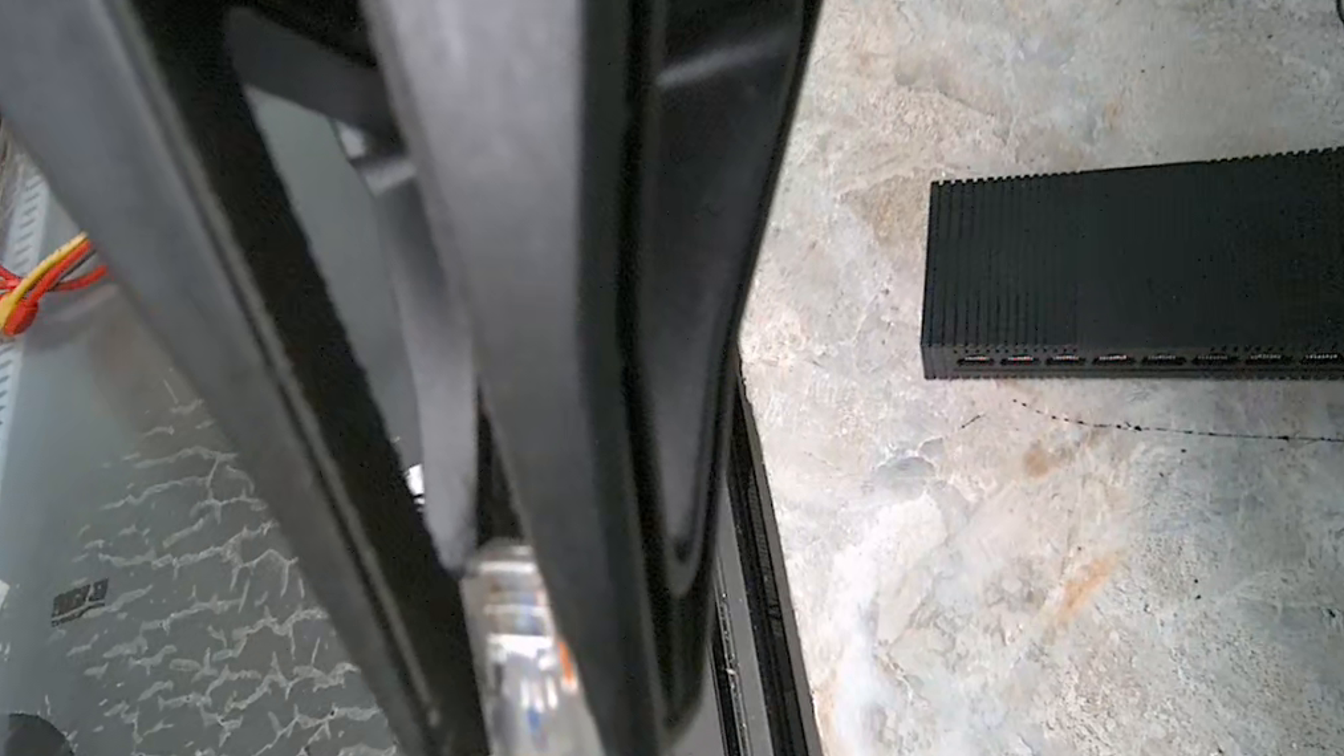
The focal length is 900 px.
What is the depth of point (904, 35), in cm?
40.2
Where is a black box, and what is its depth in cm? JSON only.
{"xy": [1234, 265], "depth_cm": 29.1}
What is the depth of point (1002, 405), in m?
0.333
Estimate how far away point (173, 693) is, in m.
0.451
